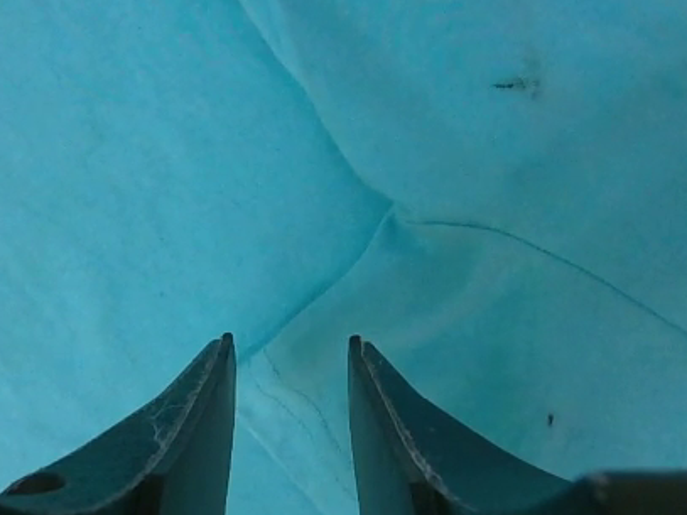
how much deeper in the frame is the point at (677, 66) than the point at (434, 414)
(in inches) 2 inches.
Range to the point at (625, 16) (inches)? 6 inches.
What depth would a depth sensor at the camera report for the point at (228, 100) (inches)? 6 inches.
What's the z-distance of the point at (669, 139) from the camera (inches)? 6 inches.
Let me know the depth of the point at (615, 235). (in inches) 7 inches.
Estimate the camera's range to the point at (451, 331). (in inches) 7 inches.
